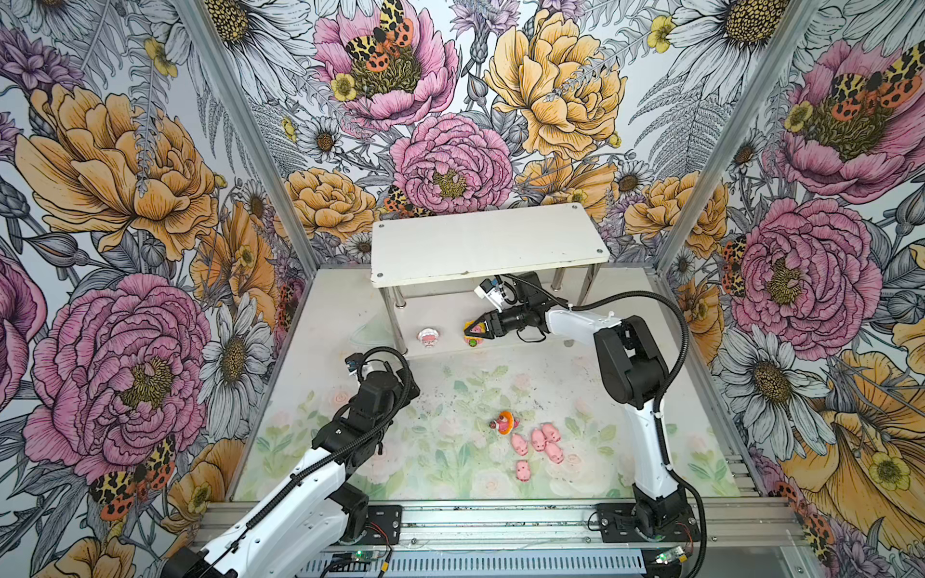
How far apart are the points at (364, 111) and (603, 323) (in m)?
0.73
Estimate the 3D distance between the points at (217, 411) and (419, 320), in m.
0.49
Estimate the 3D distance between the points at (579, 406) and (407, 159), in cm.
78.3
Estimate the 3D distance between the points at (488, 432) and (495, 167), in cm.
69.1
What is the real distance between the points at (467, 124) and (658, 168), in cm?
54.1
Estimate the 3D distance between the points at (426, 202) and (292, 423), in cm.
68.4
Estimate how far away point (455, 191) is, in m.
1.05
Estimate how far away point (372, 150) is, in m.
0.95
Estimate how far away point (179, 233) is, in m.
0.69
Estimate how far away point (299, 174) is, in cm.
99.9
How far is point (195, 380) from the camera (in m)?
0.74
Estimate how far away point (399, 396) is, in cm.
64.0
